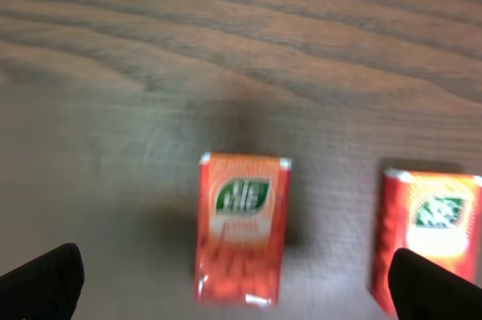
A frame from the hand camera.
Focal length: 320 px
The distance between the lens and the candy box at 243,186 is 13 centimetres.
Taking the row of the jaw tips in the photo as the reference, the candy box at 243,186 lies above it.
